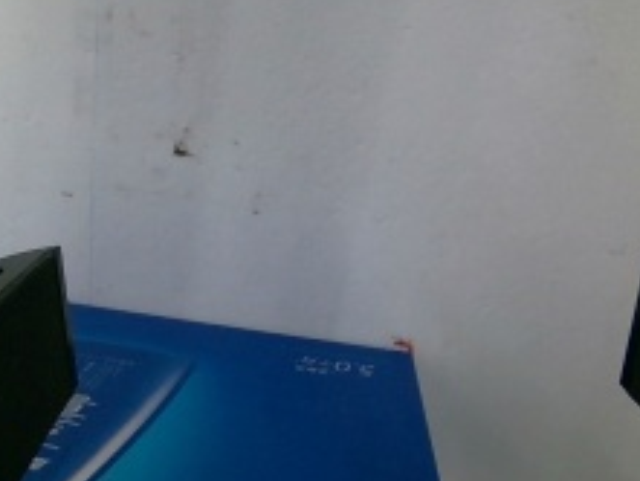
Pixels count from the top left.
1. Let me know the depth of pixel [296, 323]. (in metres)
0.289 metres.
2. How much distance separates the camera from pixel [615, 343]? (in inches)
11.2 inches.
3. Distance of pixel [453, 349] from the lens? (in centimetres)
28.8 centimetres.
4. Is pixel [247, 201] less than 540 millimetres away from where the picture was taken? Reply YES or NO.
YES.
